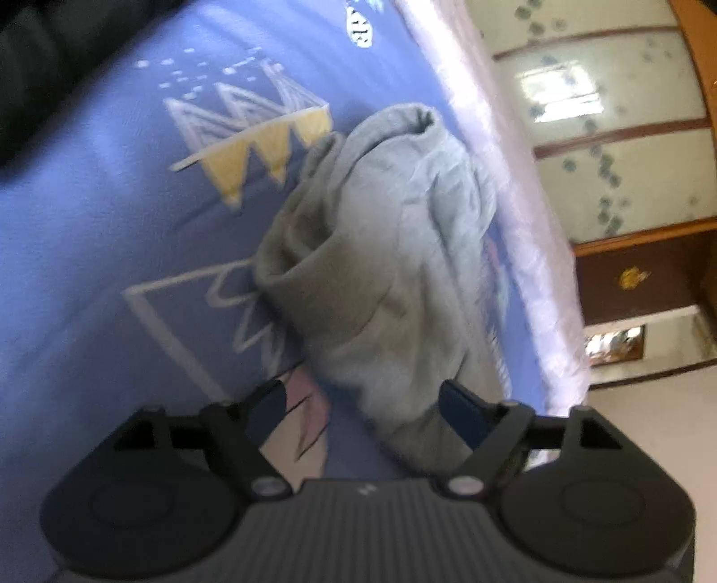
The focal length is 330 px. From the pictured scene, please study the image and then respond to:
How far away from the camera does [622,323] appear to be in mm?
2302

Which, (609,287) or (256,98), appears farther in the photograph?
(609,287)

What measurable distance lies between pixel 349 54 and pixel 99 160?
0.242 metres

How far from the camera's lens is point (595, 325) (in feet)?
8.036

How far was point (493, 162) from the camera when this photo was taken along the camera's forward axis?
1.828 feet

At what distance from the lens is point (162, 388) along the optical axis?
8.9 centimetres

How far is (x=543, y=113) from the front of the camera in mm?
1441

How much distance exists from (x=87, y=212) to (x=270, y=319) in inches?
3.28

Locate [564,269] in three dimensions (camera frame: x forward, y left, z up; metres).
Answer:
(1.056, -0.709, 0.139)

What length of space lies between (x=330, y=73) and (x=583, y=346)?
1130 millimetres

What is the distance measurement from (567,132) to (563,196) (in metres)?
0.409

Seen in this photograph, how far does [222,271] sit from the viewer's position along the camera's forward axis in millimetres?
116

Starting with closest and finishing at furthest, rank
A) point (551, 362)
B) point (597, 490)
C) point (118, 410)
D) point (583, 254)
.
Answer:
point (597, 490) → point (118, 410) → point (551, 362) → point (583, 254)

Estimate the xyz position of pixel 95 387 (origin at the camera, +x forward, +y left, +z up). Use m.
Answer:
(0.070, 0.077, -0.023)

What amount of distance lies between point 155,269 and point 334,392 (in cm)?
9.9

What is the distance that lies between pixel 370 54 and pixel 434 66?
0.991ft

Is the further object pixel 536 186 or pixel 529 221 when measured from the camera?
pixel 536 186

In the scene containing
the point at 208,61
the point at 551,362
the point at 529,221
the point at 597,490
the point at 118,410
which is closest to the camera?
the point at 597,490

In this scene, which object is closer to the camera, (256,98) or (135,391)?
(135,391)

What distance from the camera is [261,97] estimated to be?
14.1 cm

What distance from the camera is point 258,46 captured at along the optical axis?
0.141 meters

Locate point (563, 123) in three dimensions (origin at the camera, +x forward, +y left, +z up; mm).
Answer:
(1426, -1088, 1026)

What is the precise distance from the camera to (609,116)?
4.142 ft
